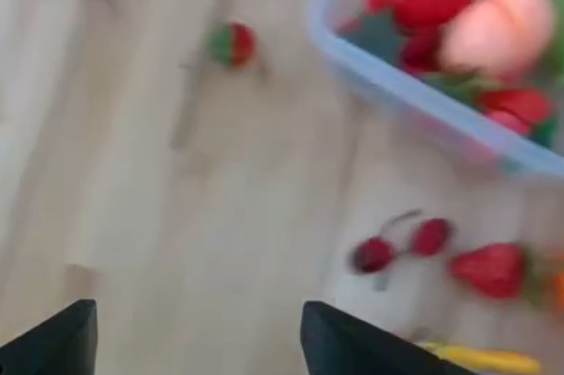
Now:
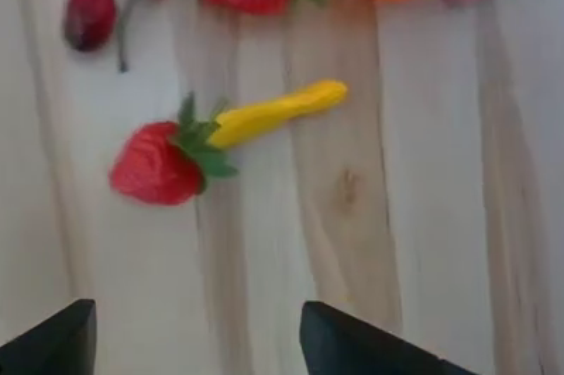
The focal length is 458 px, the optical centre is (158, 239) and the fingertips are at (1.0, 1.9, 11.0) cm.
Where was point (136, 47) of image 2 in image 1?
[392, 280]
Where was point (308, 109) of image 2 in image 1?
[500, 368]
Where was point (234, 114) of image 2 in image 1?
[443, 348]
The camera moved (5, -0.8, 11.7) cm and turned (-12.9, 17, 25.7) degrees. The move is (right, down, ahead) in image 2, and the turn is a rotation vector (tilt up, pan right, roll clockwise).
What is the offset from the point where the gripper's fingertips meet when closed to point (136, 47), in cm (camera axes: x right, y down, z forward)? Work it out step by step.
Match in image 1: (392, 280)
Lens distortion: small
Corrected for the turn = (392, 280) rotated by (12.9, -17, -25.7) degrees = (220, 110)
Disparity in x = 220 - 136 = 84 px
Pixels from centre = 220 - 158 = 62 px
Depth = (focal length * move right - pixels from centre * move ahead) / disparity = (458 * 5 - 62 * 11.7) / 84 = (2290 - 725.4) / 84 = 1564.6 / 84 = 18.6 cm
Right of the camera = (x - centre x) * depth / focal length = (136 - 158) * 18.6 / 458 = -0.9 cm
Down from the camera = (y - centre y) * depth / focal length = (47 - 239) * 18.6 / 458 = -7.8 cm
From the fingertips = (right, down, depth) - fingertips = (-0.9, -7.8, 18.6) - (1.0, 1.9, 11.0) = (-1.9, -9.7, 7.6) cm
Between the fingers? no
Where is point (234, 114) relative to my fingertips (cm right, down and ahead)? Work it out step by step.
Match in image 1: (443, 348)
Lens distortion: too large to triangulate
Depth by eye: about 18.1 cm
Right of the camera = (x - centre x) * depth / focal length = (234 - 158) * 18.1 / 458 = 3.0 cm
Down from the camera = (y - centre y) * depth / focal length = (114 - 239) * 18.1 / 458 = -4.9 cm
From the fingertips = (right, down, depth) - fingertips = (3.0, -4.9, 18.1) - (1.0, 1.9, 11.0) = (2.0, -6.8, 7.1) cm
Between the fingers? no
